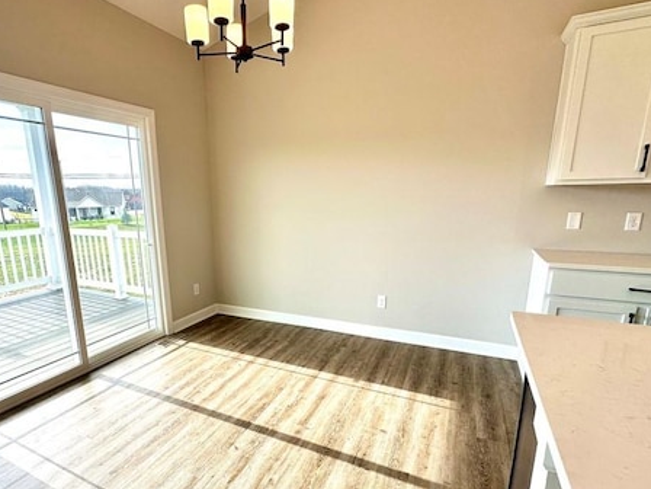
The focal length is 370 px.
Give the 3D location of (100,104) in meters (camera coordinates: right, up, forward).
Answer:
(-1.69, 1.04, 2.68)

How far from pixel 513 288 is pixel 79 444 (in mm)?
3256

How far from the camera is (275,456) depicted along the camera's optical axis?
6.20 feet

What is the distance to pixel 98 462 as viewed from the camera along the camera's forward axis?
5.64ft

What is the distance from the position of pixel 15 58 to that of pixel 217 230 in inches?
89.3

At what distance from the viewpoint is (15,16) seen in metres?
2.14

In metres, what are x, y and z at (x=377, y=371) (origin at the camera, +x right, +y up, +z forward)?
(0.39, -1.01, 2.93)

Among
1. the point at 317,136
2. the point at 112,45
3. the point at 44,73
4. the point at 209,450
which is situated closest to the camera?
the point at 209,450

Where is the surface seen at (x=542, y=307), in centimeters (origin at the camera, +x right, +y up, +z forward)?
(141, -44, 268)

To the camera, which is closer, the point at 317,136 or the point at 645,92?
the point at 645,92

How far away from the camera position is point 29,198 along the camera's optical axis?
2.30 meters

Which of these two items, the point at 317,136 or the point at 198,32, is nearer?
the point at 198,32

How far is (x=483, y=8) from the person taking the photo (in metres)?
3.09

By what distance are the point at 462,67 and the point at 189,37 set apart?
2.08 meters

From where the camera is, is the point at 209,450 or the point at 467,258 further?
the point at 467,258

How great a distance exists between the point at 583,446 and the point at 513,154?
2.74 metres

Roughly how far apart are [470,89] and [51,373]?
378 centimetres

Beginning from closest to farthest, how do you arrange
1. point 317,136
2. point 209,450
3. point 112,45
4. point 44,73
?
point 209,450 < point 44,73 < point 112,45 < point 317,136

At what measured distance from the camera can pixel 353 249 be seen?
142 inches

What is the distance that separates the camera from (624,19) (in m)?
2.62

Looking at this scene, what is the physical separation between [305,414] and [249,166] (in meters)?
2.53

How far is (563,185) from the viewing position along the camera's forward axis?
116 inches

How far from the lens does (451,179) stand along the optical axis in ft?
10.7
